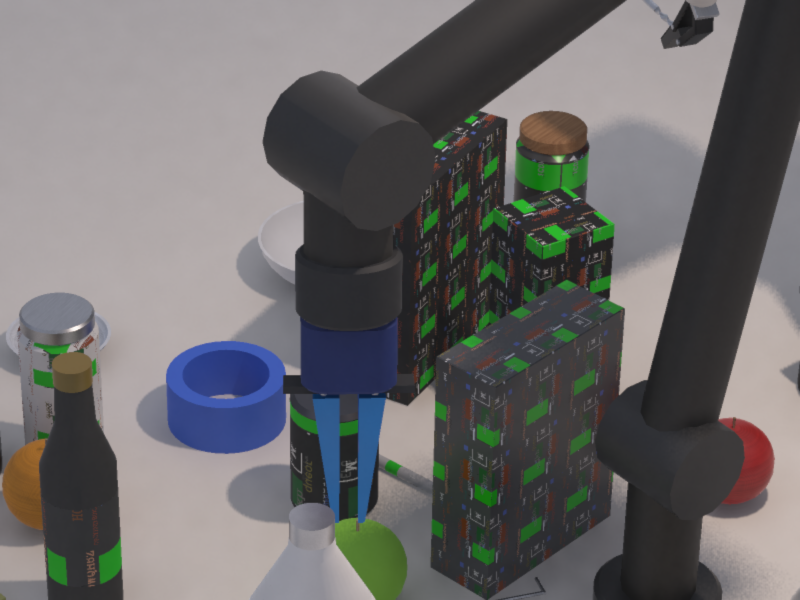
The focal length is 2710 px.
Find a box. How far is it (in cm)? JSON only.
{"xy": [523, 437], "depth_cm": 211.8}
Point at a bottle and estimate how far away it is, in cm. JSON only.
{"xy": [79, 492], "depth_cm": 206.7}
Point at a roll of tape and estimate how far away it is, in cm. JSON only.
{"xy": [230, 415], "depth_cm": 231.6}
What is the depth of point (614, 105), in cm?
287.9
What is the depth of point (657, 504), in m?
2.061
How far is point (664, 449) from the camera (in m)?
2.024
